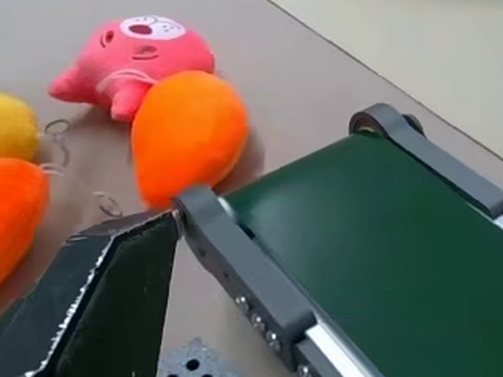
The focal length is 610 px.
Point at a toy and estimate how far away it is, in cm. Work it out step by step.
Pixel: (133, 53)
Edge pixels: (70, 101), (188, 29)
Size in pixels = √((188 - 70)² + (101 - 29)²) = 138 px
Physical size ≈ 9.2 cm
Distance = focal length × physical size / size in pixels = 610 × 9.2 / 138 = 40.7 cm
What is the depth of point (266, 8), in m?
0.54
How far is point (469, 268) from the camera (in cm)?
23.3
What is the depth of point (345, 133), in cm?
39.1
